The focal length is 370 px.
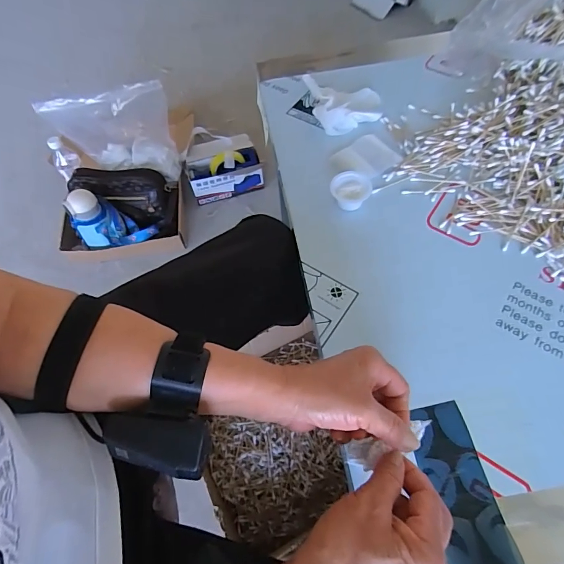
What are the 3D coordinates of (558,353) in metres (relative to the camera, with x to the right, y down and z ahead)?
(0.301, 0.078, 0.406)

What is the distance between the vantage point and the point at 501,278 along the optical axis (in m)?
0.451

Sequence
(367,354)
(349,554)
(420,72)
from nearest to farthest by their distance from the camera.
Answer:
(349,554) → (367,354) → (420,72)

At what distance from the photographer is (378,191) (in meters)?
0.522

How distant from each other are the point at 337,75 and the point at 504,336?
0.520 metres

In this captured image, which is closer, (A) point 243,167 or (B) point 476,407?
(B) point 476,407

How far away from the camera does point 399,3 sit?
4.973 feet

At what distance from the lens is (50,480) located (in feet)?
0.751

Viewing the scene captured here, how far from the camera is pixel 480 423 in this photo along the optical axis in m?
0.378

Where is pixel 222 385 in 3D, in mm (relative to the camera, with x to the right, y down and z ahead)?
(-43, 75, 271)

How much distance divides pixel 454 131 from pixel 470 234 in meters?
0.173

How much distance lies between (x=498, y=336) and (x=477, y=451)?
0.130m

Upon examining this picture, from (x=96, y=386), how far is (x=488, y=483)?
14.08 inches

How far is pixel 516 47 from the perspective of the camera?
1.573ft

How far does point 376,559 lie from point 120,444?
7.00 inches

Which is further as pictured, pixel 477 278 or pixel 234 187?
pixel 234 187

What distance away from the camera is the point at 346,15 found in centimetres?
157.8

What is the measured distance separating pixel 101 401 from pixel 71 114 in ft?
2.761

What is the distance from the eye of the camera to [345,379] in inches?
10.98

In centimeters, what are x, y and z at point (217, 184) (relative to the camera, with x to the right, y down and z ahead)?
(-18.5, -27.9, 106.9)

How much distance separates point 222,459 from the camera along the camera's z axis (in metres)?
0.702

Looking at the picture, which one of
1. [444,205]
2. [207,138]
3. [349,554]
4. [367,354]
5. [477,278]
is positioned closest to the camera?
[349,554]
